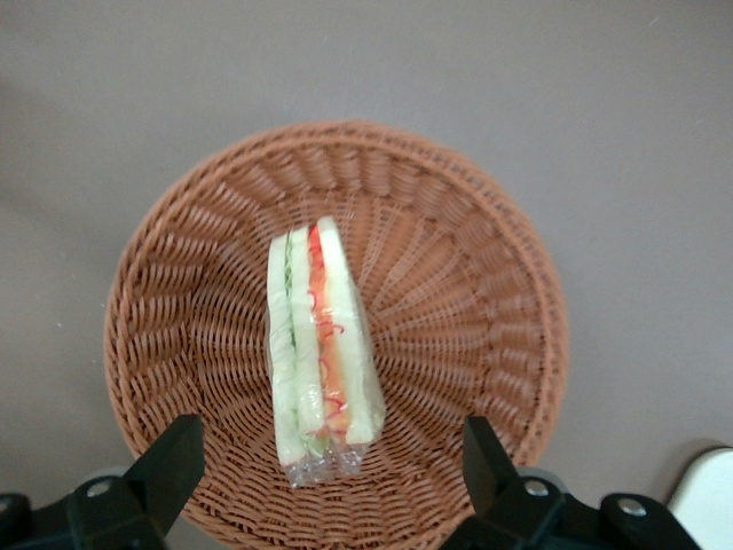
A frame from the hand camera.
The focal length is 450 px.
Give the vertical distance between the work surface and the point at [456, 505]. 1.9 inches
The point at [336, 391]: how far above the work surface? 4.5 inches
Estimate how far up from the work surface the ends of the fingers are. 6.7 inches
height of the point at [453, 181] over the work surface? 2.1 inches
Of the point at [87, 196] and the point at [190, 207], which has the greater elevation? The point at [190, 207]
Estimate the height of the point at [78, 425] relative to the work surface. 0.0 inches
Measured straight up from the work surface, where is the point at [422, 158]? 2.2 inches
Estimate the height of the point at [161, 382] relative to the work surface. 1.3 inches
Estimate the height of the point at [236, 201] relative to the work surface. 1.1 inches
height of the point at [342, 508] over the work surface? 1.0 inches
